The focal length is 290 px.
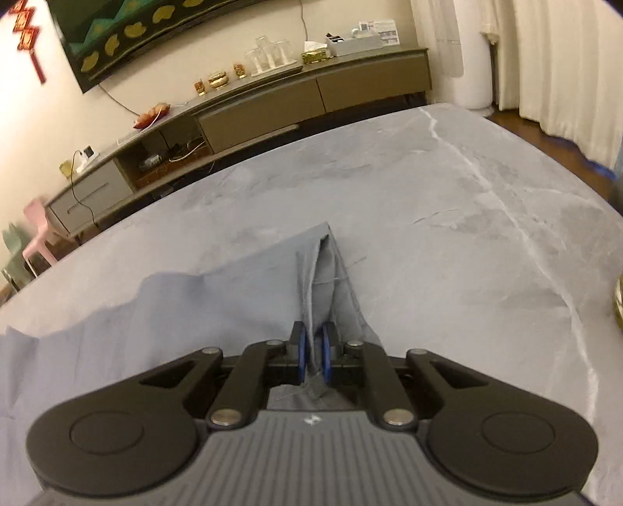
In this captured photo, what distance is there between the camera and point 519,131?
116.8 cm

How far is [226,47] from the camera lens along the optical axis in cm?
124.9

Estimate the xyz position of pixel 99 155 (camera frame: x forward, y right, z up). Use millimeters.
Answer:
(1338, -1292, 652)

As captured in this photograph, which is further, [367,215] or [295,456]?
[367,215]

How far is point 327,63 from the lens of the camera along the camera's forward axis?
3.878 ft

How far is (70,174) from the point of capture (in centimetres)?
143.7

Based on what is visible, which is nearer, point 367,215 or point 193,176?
point 367,215

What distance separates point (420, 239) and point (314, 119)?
135.3 centimetres

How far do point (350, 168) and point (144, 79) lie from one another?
168.8 centimetres

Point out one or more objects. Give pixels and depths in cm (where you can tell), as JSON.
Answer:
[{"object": "curtain", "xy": [565, 58]}, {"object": "long low sideboard", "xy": [273, 105], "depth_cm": 121.6}, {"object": "trousers", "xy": [323, 280]}, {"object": "grey marble-look table", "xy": [448, 202], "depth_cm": 22.4}]

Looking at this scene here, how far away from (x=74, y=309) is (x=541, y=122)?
6.442 ft

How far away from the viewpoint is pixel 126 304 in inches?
9.61

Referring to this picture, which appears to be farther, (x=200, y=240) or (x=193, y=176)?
(x=193, y=176)

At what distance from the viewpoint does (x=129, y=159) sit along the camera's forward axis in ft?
4.325

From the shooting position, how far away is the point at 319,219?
0.250 m

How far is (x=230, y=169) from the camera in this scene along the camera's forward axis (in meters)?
0.381

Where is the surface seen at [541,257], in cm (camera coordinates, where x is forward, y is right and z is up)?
(16.1, 16.2, 0.4)

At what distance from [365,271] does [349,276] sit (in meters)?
0.011
